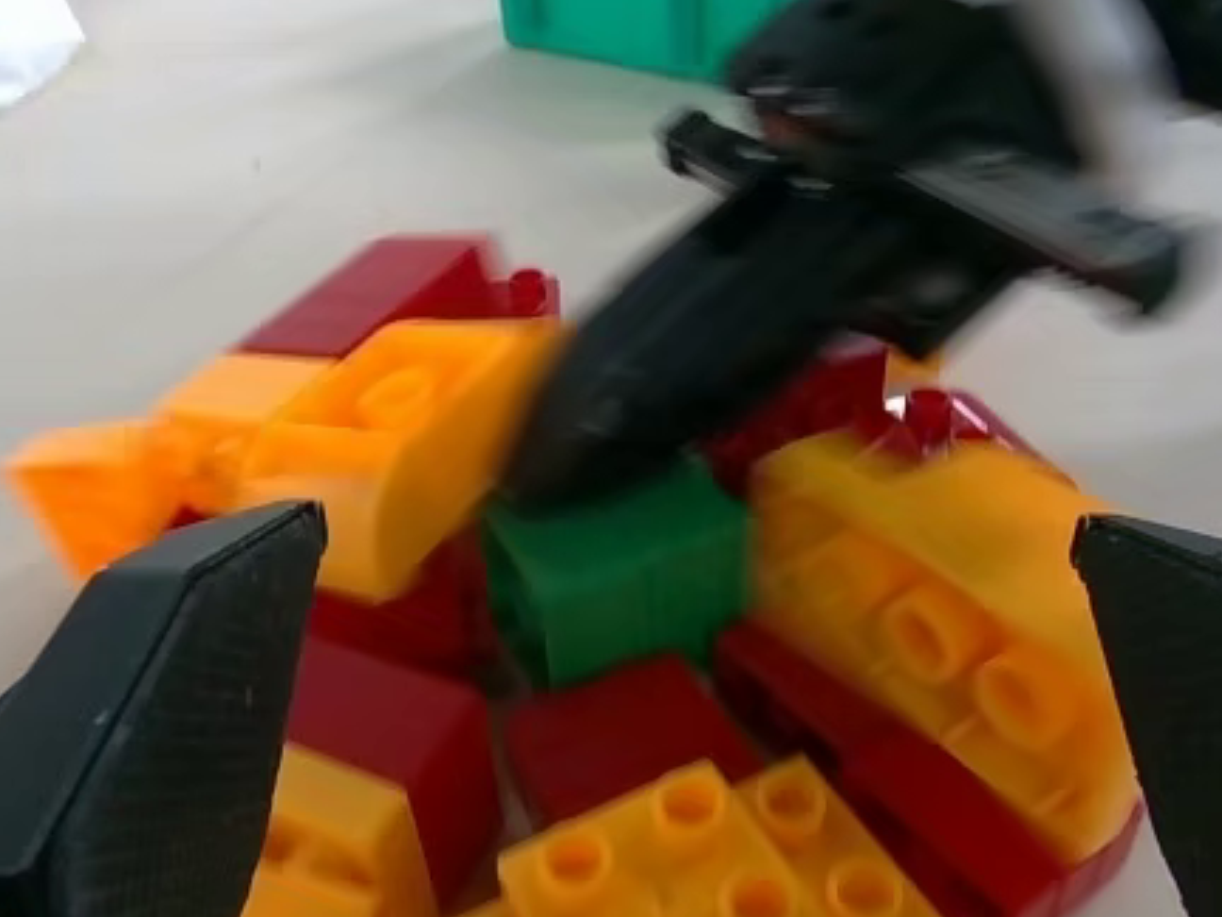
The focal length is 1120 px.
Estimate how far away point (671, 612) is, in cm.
17.4
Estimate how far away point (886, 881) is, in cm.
13.0
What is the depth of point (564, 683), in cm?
17.0
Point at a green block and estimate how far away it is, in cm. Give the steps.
Pixel: (626, 575)
Endpoints: (487, 590), (750, 553)
Span in pixels = sqrt((750 - 487)^2 + (590 - 553)^2) = 266 px
Physical span: about 4.2 cm
Depth = focal length * physical span / span in pixels = 1120 * 4.2 / 266 = 17.7 cm
